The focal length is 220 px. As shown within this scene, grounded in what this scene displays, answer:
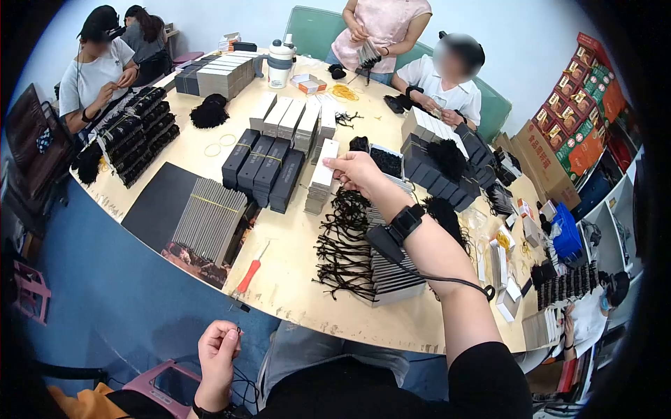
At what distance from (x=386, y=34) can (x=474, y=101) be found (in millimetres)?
572

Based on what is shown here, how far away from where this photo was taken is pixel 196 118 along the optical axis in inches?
19.86

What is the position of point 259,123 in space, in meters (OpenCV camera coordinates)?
(-0.134, -0.181, 0.422)

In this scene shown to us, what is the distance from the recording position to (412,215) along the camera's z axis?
301 millimetres

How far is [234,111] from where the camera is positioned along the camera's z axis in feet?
1.872

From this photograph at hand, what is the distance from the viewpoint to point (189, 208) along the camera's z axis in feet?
1.029

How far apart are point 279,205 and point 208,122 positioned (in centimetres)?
35.5

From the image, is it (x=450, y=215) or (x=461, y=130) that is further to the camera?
(x=461, y=130)

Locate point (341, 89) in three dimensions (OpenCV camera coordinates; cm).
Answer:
(8.2, -48.0, 77.2)

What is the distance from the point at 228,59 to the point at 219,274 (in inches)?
28.04

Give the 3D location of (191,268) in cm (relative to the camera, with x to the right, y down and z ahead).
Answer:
(-23.7, 11.0, 32.9)

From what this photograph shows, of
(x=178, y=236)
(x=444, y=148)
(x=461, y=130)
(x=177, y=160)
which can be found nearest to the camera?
(x=178, y=236)

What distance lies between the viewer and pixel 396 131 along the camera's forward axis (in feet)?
2.320

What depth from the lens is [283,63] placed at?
613 mm

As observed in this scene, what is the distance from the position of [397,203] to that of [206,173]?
1.320 ft

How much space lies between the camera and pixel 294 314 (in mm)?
335

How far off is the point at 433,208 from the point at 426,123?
0.273 meters

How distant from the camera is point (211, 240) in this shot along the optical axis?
0.305 metres

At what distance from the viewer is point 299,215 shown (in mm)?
437

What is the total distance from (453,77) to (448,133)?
0.495 meters

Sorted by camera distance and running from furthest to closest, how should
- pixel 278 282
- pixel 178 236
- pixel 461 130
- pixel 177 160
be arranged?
pixel 461 130 > pixel 177 160 > pixel 278 282 > pixel 178 236

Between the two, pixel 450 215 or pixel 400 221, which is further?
pixel 450 215
